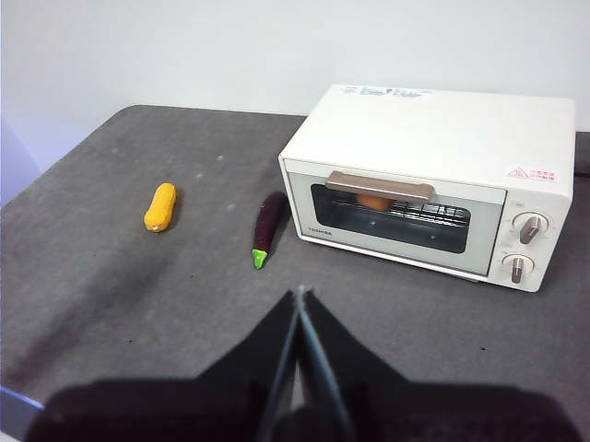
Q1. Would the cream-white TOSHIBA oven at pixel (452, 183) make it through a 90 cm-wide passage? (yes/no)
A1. Yes.

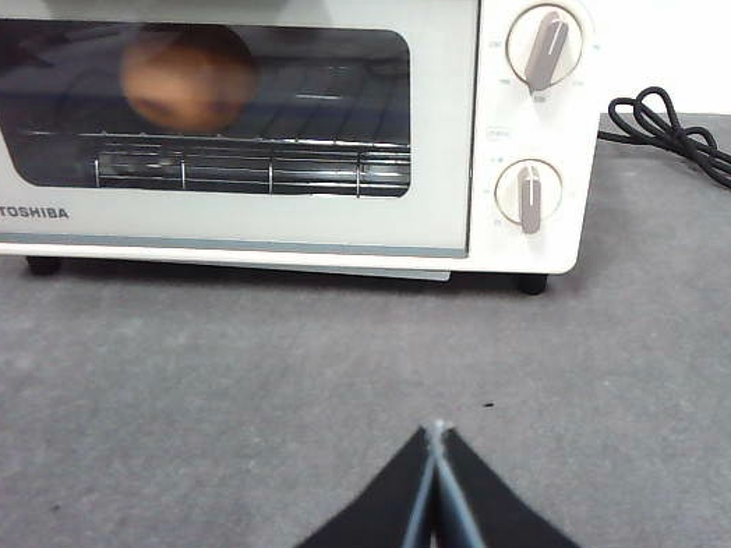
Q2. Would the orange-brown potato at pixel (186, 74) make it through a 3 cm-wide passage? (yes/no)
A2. No.

